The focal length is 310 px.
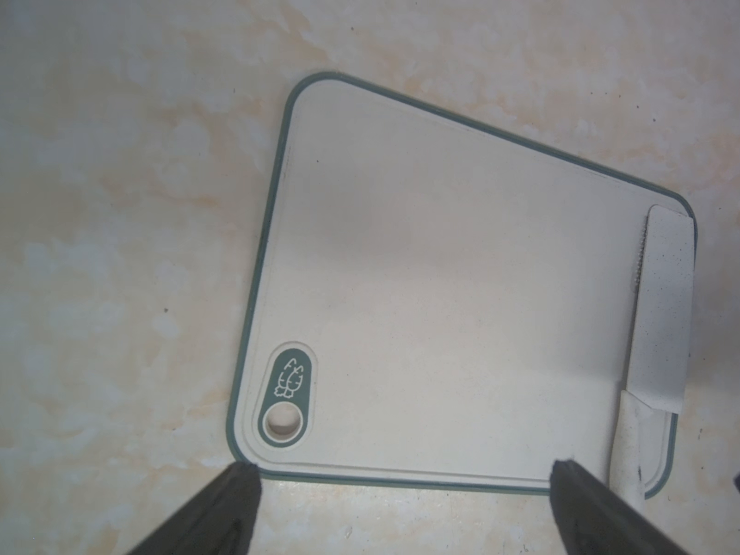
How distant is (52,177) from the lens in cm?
21.0

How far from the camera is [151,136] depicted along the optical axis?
0.22m

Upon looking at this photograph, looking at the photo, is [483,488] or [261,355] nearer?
[261,355]

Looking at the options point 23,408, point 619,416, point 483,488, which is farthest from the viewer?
point 619,416

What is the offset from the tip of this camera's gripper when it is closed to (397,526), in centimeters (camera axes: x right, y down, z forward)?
(1.5, 12.7, 14.1)

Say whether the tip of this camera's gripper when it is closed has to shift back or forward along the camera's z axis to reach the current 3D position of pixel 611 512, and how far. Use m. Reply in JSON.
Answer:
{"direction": "back", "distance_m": 0.029}

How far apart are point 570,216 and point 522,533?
0.26 m

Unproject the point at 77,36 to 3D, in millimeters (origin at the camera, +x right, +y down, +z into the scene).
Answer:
(-189, -146, 217)

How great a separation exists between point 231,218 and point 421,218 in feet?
0.46

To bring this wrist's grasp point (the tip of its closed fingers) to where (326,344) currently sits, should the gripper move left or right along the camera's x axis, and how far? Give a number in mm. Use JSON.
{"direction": "left", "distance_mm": 37}

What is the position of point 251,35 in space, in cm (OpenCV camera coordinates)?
(-8.6, -16.5, 23.6)

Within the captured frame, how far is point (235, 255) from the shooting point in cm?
22.5

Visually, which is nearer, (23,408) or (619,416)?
(23,408)

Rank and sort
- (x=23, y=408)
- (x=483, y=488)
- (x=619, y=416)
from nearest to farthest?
(x=23, y=408)
(x=483, y=488)
(x=619, y=416)

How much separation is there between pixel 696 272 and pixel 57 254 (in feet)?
1.79

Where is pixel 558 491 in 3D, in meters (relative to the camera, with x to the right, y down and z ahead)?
(0.052, 0.056, 0.081)

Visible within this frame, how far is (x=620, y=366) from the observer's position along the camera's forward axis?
0.908 ft

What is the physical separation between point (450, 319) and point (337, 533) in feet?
0.56

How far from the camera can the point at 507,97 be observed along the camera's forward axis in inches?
10.65

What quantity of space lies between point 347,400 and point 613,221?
0.29m

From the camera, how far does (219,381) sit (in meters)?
0.22

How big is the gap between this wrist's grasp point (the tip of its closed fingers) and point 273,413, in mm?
154

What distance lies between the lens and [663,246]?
29.2cm

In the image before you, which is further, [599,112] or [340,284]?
[599,112]

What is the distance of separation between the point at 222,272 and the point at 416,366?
157 millimetres

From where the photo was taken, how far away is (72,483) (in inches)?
7.98

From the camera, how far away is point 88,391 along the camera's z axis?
0.21 m
